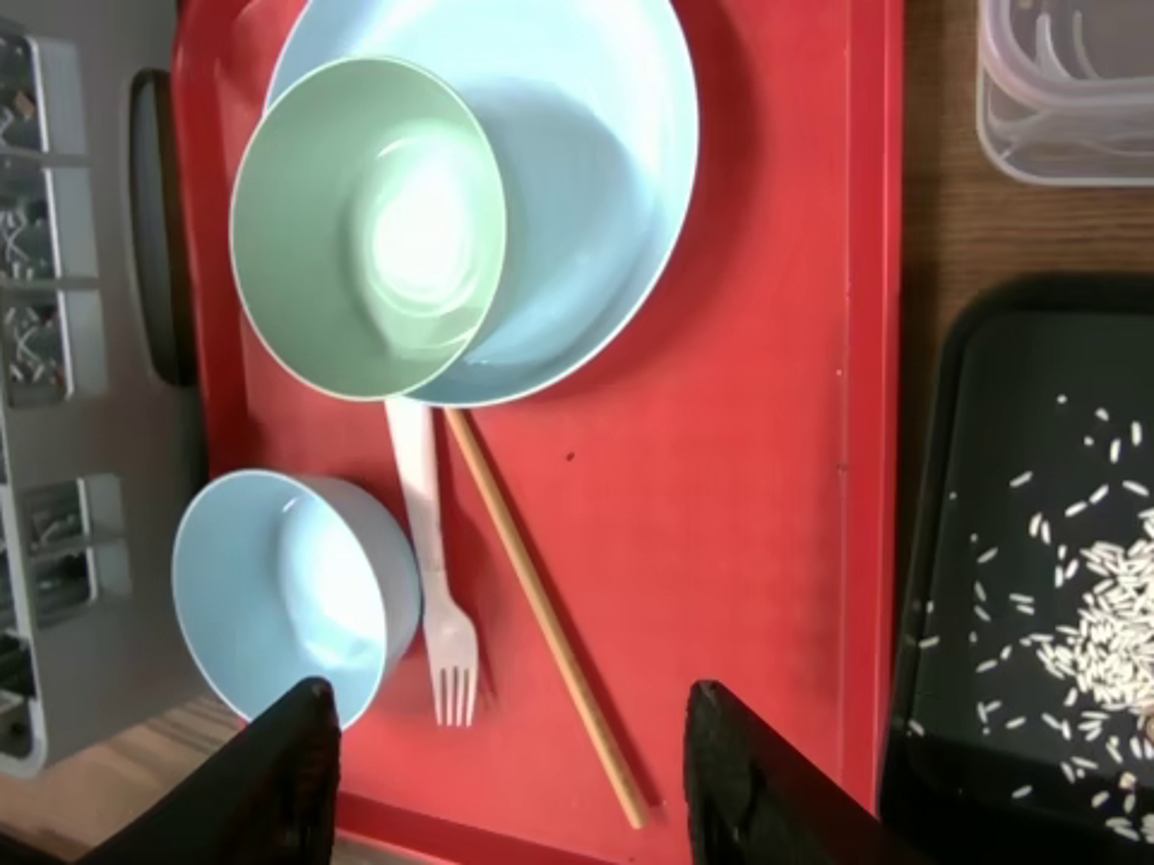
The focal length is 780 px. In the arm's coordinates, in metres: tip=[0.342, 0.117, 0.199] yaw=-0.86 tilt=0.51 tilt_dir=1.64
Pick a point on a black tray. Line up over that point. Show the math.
Black tray: at (1090, 337)
Going straight down, the gripper lands at: (746, 456)
Error right in the picture ≈ 0.100 m
Error up in the picture ≈ 0.044 m
Picture right, in the arm's axes = (cos(yaw), sin(yaw)) = (cos(-0.86), sin(-0.86)) = (0.652, -0.758)
Picture up, in the arm's axes = (-sin(yaw), cos(yaw)) = (0.758, 0.652)
Move = error right × picture right + error up × picture up = 0.100 × (0.652, -0.758) + 0.044 × (0.758, 0.652) = (0.099, -0.047) m
Target = tip + move = (0.342, 0.117) + (0.099, -0.047) = (0.441, 0.070) m
Length of the move = √(0.099² + (-0.047)²) = 0.110 m
Already lined up (within 0.02 m)? 0.110 ≥ 0.02, so no
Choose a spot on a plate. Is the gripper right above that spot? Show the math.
Plate: at (568, 70)
Going straight down, the gripper lands at: (746, 456)
Error right in the picture ≈ -0.067 m
Error up in the picture ≈ 0.140 m
Picture right, in the arm's axes = (cos(yaw), sin(yaw)) = (cos(-0.86), sin(-0.86)) = (0.652, -0.758)
Picture up, in the arm's axes = (-sin(yaw), cos(yaw)) = (0.758, 0.652)
Move = error right × picture right + error up × picture up = -0.067 × (0.652, -0.758) + 0.140 × (0.758, 0.652) = (0.062, 0.142) m
Target = tip + move = (0.342, 0.117) + (0.062, 0.142) = (0.404, 0.259) m
Length of the move = √(0.062² + 0.142²) = 0.155 m
Lined up (within 0.02 m)? 0.155 ≥ 0.02, so no
